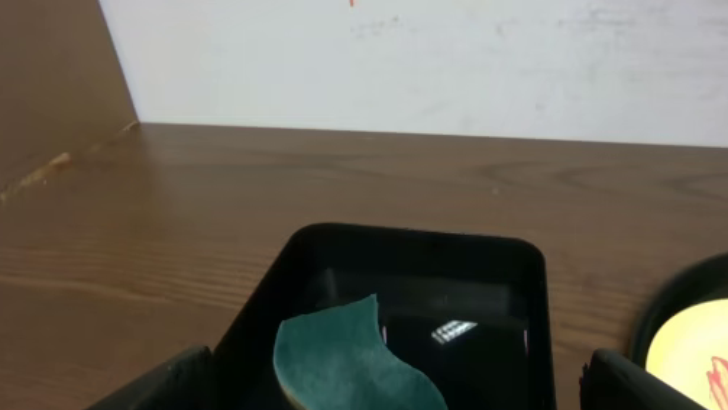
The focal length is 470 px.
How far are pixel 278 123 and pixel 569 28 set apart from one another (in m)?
0.386

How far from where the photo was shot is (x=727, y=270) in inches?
13.11

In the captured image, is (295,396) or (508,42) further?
(508,42)

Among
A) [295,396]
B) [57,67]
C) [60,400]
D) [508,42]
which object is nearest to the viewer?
[295,396]

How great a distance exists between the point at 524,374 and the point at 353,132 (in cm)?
42.7

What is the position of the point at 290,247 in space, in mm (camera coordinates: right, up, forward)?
(-54, -31, 356)

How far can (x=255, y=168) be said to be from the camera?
1.876 feet

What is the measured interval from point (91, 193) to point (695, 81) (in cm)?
69.2

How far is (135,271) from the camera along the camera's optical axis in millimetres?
417

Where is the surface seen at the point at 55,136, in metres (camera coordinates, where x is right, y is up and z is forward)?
(-0.377, 0.083, 0.603)

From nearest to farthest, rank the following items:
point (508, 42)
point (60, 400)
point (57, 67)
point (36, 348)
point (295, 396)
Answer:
point (295, 396), point (60, 400), point (36, 348), point (508, 42), point (57, 67)

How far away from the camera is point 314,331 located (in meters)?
0.293

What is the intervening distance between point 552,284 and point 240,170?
377mm

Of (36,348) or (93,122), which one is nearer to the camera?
(36,348)

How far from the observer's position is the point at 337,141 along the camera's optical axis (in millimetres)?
622

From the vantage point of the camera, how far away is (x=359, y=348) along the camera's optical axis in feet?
0.913

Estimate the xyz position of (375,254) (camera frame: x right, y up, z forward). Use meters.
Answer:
(0.010, -0.039, 0.372)

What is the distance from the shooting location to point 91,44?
63.2cm

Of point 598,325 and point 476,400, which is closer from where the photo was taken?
point 476,400

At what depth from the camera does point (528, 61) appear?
1.748 ft

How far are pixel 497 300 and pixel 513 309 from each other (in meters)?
0.014

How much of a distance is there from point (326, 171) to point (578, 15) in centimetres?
32.9

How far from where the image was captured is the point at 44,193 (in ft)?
1.828
